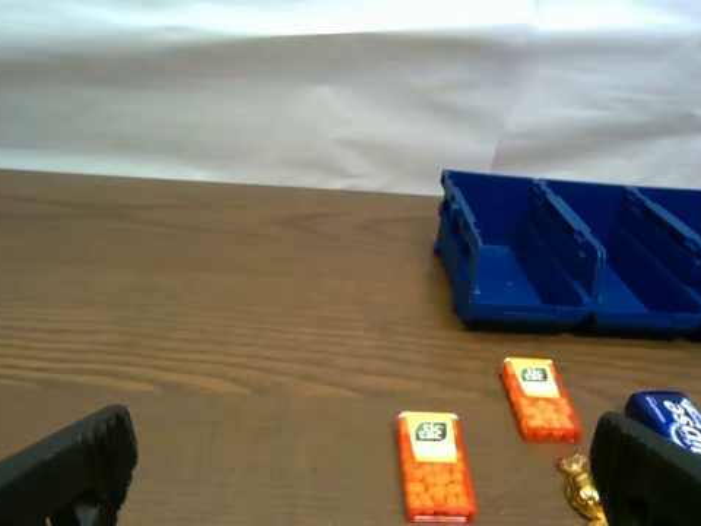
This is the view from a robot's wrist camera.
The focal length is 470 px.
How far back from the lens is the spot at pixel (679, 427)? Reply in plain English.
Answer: It's 291 millimetres away.
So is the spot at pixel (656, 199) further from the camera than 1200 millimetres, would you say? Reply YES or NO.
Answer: NO.
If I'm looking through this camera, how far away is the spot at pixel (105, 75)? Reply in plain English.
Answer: 551 millimetres, roughly.
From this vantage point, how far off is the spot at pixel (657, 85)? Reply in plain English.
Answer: 554 millimetres, roughly.
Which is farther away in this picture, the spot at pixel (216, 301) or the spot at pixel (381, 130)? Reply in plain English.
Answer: That's the spot at pixel (381, 130).
